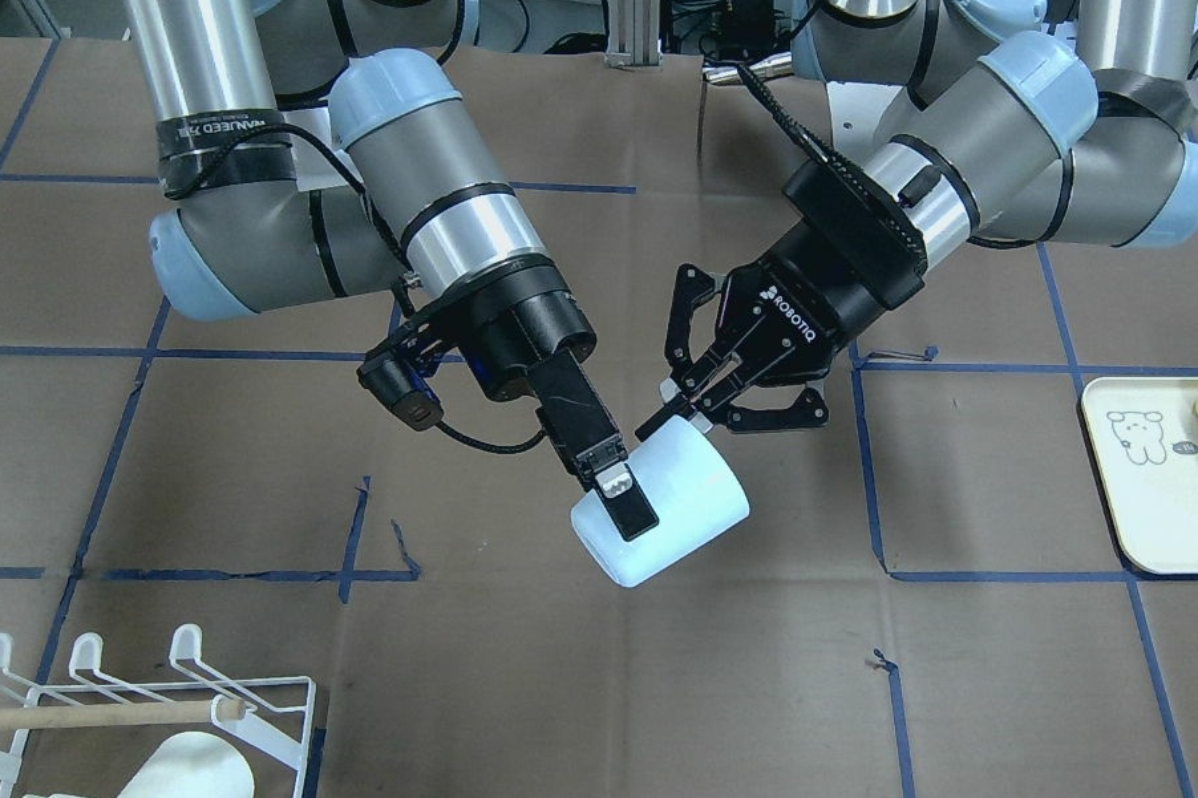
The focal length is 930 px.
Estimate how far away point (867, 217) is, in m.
0.470
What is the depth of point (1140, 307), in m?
1.043
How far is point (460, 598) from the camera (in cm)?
83.7
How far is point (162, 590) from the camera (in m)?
0.830
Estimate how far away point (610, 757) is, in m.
0.772
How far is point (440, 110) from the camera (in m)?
0.540
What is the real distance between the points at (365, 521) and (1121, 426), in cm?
75.9
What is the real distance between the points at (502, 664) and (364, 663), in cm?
11.9
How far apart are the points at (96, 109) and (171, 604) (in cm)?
66.7
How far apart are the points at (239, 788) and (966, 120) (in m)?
0.646
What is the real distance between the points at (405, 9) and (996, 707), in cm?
87.0
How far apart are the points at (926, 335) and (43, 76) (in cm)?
111.9
